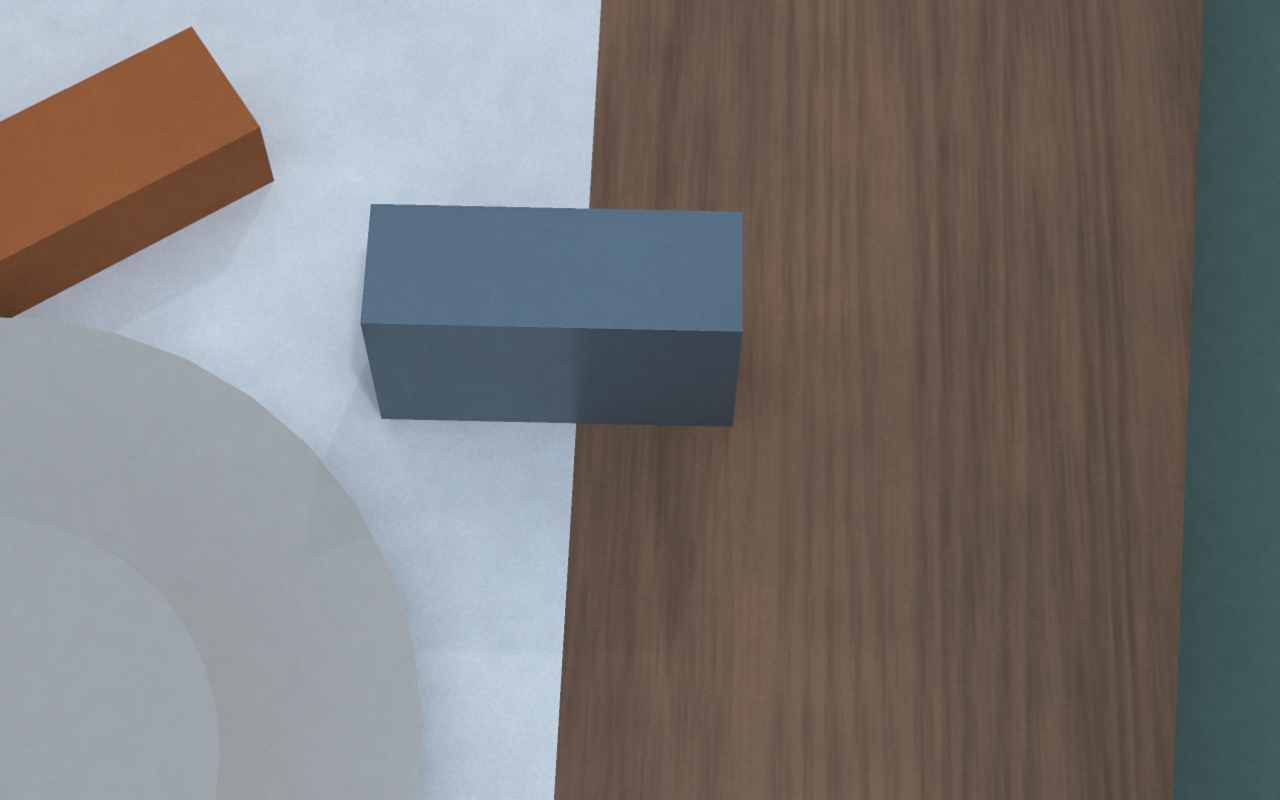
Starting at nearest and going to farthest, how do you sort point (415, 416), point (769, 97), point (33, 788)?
1. point (33, 788)
2. point (415, 416)
3. point (769, 97)

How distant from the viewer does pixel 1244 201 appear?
516 millimetres

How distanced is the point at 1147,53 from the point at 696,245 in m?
0.162

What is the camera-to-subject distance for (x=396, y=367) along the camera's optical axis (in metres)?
0.523

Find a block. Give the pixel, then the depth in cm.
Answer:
[554,314], 50.5 cm

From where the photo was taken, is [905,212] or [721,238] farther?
[905,212]

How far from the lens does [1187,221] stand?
1.890 ft

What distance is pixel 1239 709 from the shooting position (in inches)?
17.83

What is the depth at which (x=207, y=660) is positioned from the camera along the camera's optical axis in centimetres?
51.6

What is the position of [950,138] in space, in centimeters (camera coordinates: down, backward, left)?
(-6.9, -58.7, -8.2)

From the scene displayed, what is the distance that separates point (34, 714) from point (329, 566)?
7.5 cm

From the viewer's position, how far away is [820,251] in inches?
22.48

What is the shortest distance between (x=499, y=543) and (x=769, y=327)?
8.9 centimetres

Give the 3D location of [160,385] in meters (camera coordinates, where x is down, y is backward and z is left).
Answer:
(-0.004, -0.535, 0.116)

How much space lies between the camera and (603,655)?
1.711 ft

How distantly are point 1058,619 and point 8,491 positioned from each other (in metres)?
0.254

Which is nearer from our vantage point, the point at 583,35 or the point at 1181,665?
the point at 1181,665

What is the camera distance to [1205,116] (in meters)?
0.581
